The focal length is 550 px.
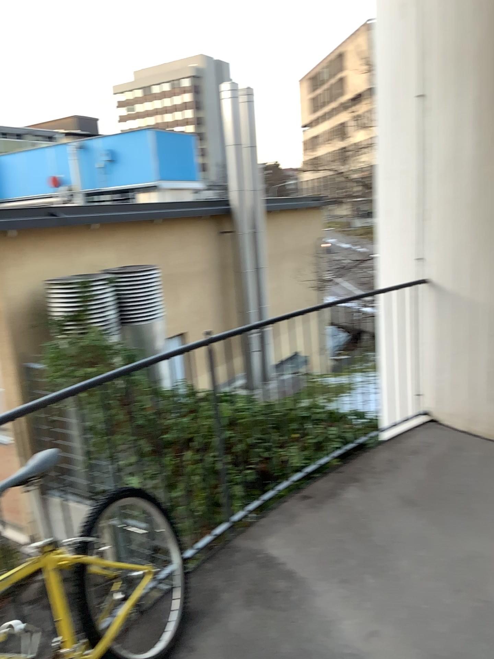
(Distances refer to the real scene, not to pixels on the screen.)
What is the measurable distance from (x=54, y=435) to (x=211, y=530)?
1.06 m

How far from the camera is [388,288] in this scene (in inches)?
162

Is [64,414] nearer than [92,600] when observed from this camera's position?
No

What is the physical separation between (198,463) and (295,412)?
31.2 inches

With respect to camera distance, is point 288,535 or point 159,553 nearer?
point 159,553

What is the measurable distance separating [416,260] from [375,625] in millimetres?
2490

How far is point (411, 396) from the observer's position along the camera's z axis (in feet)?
13.6

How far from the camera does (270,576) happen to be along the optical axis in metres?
2.40

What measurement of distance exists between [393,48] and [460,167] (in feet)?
3.63

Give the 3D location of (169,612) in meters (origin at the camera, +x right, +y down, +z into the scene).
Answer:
(-0.31, 1.17, 2.20)

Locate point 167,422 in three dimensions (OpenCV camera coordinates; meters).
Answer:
(-0.35, 0.44, 2.43)

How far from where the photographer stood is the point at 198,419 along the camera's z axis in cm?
258

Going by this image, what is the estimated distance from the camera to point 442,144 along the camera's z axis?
3.49 meters

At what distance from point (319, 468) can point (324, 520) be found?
50cm

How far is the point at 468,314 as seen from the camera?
3.54 meters

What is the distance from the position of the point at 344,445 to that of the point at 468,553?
3.52 ft

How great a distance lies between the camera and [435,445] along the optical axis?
351 centimetres

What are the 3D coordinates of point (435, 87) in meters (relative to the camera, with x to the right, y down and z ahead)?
(1.21, -1.50, 3.48)

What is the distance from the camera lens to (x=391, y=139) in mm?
3932

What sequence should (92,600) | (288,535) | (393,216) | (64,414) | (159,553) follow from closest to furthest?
(92,600) < (64,414) < (159,553) < (288,535) < (393,216)

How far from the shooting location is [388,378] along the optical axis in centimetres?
431

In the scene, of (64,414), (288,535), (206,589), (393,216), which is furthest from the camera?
(393,216)

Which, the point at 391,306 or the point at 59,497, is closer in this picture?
the point at 59,497
